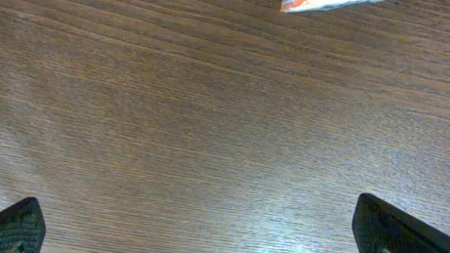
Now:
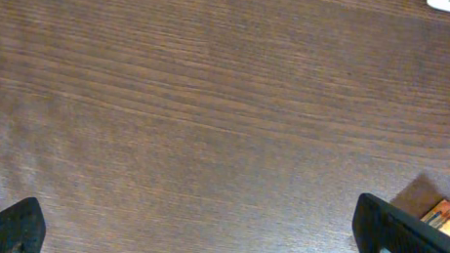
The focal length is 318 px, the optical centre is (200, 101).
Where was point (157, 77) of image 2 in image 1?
out of view
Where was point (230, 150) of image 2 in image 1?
[236, 96]
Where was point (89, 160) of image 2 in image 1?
[56, 102]
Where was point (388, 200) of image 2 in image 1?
[418, 162]
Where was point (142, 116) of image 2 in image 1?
[124, 48]
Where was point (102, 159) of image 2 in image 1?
[73, 101]
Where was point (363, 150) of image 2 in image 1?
[398, 102]
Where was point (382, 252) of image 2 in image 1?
on the gripper
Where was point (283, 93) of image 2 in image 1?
[309, 25]
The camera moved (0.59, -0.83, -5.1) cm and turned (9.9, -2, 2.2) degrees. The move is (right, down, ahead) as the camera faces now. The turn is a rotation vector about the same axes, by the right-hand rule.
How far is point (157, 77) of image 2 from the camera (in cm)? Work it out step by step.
Match in image 1: out of view, so can't triangulate
Depth by eye ≈ 23.4 cm
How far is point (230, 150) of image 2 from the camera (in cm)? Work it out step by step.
Match in image 1: (236, 96)
Lens distortion: small
Corrected for the turn = (236, 96) rotated by (-9.9, 2, -2.2) degrees = (249, 150)
Disparity in x = 249 - 230 = 19 px
Pixels from centre = 249 - 200 = 49 px
Depth = (focal length * move right - pixels from centre * move ahead) / disparity = (318 * 0.59 - 49 * (-5.1)) / 19 = (187.62 - (-249.9)) / 19 = 437.52 / 19 = 23.0 cm
